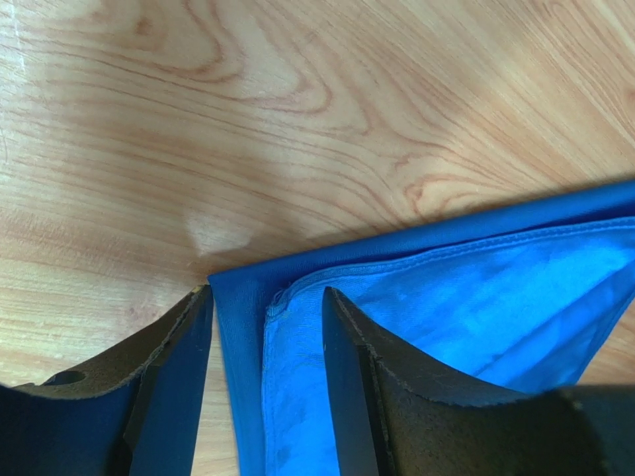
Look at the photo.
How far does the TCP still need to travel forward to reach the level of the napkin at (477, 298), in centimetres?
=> 3.2 centimetres.
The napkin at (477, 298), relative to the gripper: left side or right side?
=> Right.
